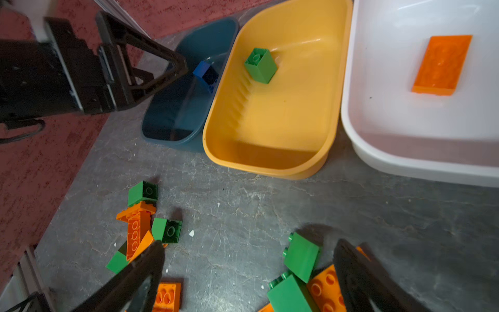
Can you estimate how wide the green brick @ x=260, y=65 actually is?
0.05 m

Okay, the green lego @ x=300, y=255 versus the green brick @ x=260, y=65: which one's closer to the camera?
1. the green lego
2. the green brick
1

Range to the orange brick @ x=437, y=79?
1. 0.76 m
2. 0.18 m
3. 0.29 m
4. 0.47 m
2

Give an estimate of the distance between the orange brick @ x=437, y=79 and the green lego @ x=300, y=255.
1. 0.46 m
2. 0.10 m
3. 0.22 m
3

